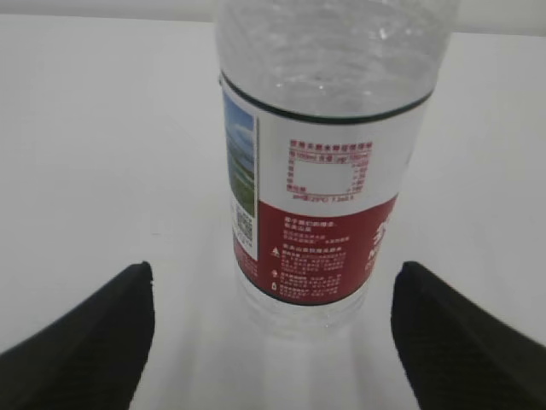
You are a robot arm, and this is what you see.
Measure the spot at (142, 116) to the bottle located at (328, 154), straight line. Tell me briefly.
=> Looks like 0.229m.
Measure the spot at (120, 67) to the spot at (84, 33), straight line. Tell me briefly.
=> Looks like 0.076m.
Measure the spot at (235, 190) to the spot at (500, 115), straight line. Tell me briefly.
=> Looks like 0.257m.
